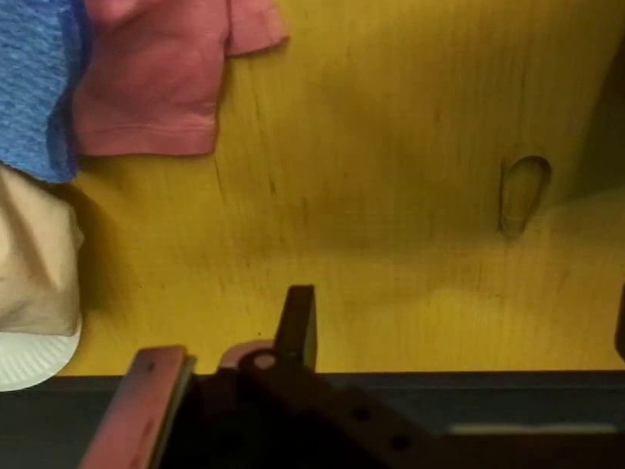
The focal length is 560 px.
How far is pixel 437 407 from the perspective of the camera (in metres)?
0.421

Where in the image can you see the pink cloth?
(149, 100)

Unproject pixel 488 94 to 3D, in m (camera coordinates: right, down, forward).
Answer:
(0.090, -0.071, 0.279)

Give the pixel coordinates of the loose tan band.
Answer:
(544, 175)

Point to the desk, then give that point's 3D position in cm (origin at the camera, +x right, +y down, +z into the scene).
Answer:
(370,199), at (3.4, -2.0, 32.4)

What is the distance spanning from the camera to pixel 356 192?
32.3cm

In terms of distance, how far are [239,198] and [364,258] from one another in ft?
0.277

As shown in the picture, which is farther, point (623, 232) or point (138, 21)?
point (623, 232)

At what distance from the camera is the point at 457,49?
0.887 ft

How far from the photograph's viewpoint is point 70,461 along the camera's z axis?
0.451m

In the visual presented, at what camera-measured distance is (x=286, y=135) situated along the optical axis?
311 mm

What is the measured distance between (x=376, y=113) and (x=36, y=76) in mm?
155

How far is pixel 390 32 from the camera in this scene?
273mm

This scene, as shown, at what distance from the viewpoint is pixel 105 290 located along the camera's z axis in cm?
39.9

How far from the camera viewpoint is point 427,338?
0.382 m

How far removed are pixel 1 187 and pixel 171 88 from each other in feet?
0.318

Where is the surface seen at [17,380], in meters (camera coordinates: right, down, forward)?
(-0.220, 0.111, 0.445)

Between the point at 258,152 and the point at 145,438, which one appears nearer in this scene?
the point at 145,438

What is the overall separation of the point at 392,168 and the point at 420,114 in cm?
3.5
